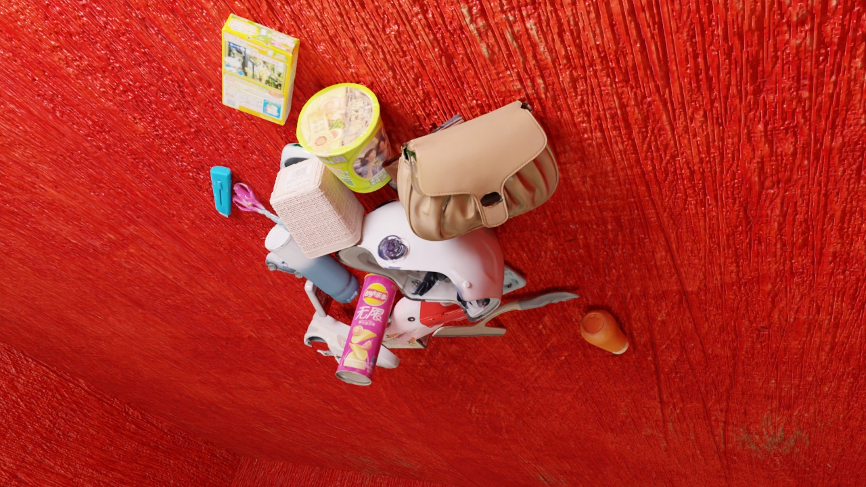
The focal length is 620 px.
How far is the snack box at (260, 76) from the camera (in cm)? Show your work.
Edges: (231, 14), (283, 124)
Physical span ≈ 15.6 cm
Span in pixels = sqrt((283 - 231)^2 + (124 - 14)^2) = 122 px
Depth = focal length * physical span / span in pixels = 620 * 15.6 / 122 = 79.3 cm
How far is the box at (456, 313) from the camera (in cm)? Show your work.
Edges: (420, 320), (522, 276)
Physical span ≈ 20.5 cm
Span in pixels = sqrt((522 - 420)^2 + (320 - 276)^2) = 111 px
Depth = focal length * physical span / span in pixels = 620 * 20.5 / 111 = 114.5 cm
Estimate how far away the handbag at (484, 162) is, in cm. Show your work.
Edges: (400, 202), (550, 147)
Physical span ≈ 19.9 cm
Span in pixels = sqrt((550 - 400)^2 + (202 - 147)^2) = 160 px
Depth = focal length * physical span / span in pixels = 620 * 19.9 / 160 = 77.1 cm
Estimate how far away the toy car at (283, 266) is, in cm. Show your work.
Edges: (268, 253), (301, 277)
Physical span ≈ 8.1 cm
Span in pixels = sqrt((301 - 268)^2 + (277 - 253)^2) = 41 px
Depth = focal length * physical span / span in pixels = 620 * 8.1 / 41 = 122.5 cm
